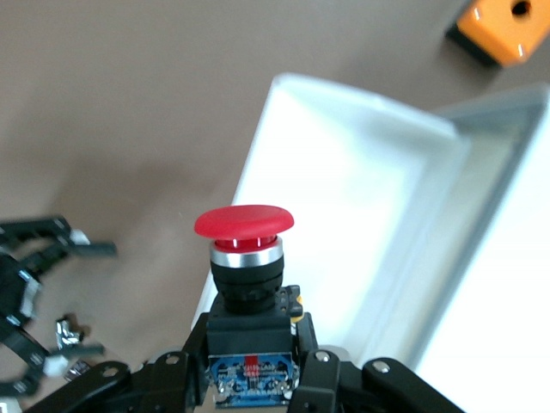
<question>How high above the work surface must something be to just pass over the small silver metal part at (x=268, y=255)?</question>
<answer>around 33.9 centimeters</answer>
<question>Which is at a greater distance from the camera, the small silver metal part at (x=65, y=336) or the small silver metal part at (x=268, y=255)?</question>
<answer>the small silver metal part at (x=65, y=336)</answer>
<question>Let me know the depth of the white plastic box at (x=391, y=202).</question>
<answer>around 35.8 centimeters</answer>
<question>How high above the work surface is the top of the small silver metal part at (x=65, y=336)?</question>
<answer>around 1.7 centimeters</answer>
